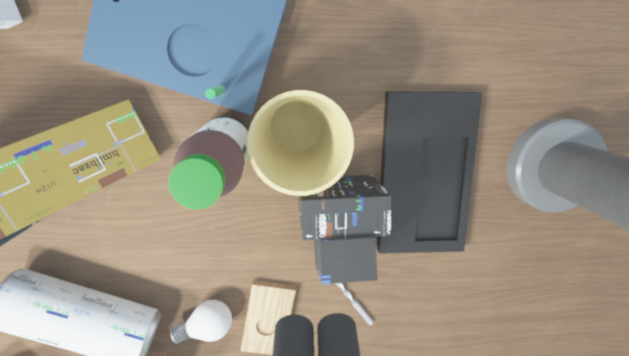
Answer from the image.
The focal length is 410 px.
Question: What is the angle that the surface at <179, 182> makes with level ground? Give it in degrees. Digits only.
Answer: 0

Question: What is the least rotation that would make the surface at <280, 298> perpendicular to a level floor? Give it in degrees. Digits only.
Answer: 90

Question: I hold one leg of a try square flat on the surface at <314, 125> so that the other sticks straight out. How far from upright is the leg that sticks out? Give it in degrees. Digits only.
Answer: 0

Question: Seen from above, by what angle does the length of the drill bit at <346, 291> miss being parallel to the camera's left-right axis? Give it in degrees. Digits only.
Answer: 54

